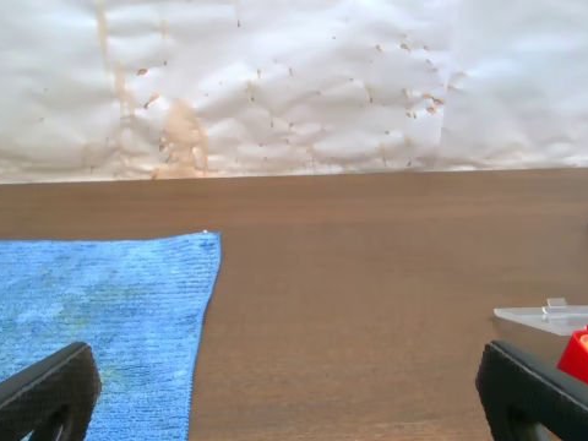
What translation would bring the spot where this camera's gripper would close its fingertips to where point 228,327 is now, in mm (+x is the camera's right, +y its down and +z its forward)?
(-53, 56, 243)

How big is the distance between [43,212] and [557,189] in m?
0.718

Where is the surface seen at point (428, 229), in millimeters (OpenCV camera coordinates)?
(161, 11, 484)

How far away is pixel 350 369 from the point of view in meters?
0.304

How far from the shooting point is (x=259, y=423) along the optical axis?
263mm

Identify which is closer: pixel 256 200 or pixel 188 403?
pixel 188 403

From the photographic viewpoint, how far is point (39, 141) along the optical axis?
570 mm

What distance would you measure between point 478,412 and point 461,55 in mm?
480

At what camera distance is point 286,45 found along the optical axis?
543 millimetres

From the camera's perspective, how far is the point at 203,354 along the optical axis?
0.312m

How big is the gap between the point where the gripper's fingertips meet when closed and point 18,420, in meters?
0.054

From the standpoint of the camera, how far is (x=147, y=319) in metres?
0.342

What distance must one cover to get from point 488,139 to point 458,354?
1.387 feet

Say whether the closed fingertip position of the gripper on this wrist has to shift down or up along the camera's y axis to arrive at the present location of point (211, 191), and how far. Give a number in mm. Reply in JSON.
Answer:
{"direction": "up", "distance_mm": 78}

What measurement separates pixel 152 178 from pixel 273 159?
0.628 feet

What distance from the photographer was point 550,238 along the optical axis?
46.9 centimetres

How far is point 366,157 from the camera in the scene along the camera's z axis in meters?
0.626

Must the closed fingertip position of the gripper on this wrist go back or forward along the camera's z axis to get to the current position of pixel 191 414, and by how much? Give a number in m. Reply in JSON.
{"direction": "forward", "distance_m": 0.171}

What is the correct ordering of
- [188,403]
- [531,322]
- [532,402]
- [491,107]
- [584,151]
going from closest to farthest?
[532,402]
[188,403]
[531,322]
[491,107]
[584,151]

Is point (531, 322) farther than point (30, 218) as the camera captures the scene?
No

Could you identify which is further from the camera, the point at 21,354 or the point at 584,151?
the point at 584,151

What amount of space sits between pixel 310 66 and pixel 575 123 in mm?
423

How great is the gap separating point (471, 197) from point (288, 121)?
279 mm

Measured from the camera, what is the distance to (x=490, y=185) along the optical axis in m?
0.593

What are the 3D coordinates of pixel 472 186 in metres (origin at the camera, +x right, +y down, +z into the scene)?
(0.259, -0.049, 0.588)

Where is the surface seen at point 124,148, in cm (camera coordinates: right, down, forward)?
(-25.5, -10.8, 58.6)

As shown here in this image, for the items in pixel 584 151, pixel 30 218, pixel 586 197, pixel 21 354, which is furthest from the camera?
pixel 584 151
